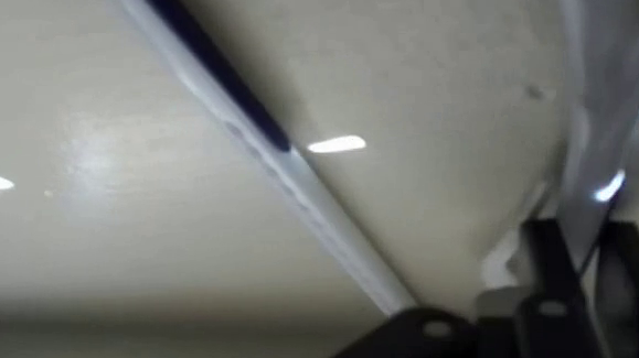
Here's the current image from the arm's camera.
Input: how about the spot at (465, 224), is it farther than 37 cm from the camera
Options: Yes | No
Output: No
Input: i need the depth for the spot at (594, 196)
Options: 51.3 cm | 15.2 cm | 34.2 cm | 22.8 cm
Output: 15.2 cm
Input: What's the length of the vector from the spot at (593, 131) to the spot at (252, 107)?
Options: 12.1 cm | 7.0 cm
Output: 7.0 cm
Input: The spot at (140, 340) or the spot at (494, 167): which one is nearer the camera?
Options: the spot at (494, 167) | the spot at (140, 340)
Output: the spot at (494, 167)
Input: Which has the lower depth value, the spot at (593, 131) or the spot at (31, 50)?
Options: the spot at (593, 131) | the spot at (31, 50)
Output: the spot at (593, 131)
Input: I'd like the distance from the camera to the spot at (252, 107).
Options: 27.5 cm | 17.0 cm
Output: 17.0 cm
